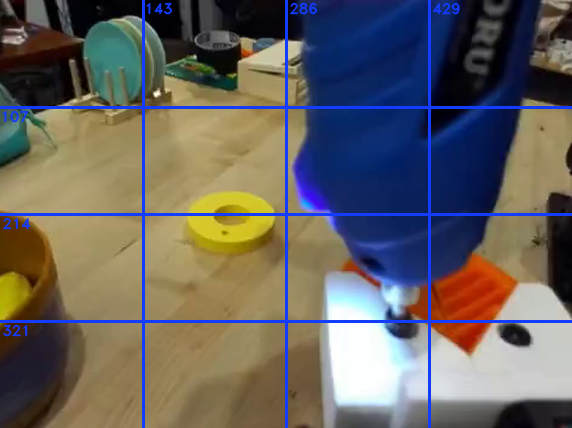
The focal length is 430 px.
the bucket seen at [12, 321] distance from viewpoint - 23 cm
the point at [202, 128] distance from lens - 65 cm
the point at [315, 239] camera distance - 45 cm
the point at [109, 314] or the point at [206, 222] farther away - the point at [206, 222]
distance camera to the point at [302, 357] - 33 cm
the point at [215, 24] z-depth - 209 cm
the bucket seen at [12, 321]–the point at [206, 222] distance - 22 cm
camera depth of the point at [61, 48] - 128 cm
